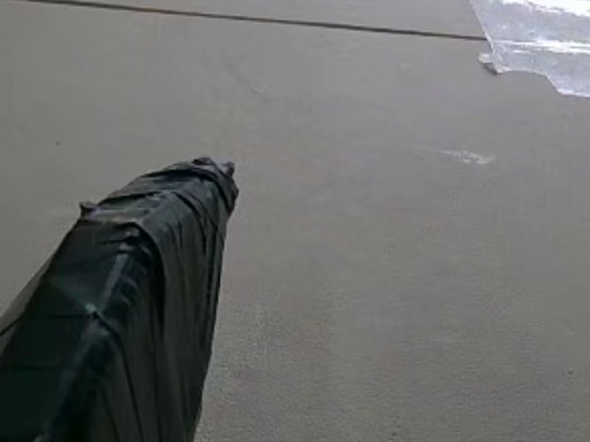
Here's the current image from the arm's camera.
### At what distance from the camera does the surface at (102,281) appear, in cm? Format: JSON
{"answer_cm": 6.9}

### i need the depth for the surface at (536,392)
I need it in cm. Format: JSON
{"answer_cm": 18.7}

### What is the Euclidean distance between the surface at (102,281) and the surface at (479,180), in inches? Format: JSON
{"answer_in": 7.6}

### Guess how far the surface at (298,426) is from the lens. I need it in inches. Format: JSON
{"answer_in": 7.0}

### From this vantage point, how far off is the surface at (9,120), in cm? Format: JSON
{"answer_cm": 24.7}

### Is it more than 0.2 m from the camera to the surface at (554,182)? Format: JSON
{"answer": true}

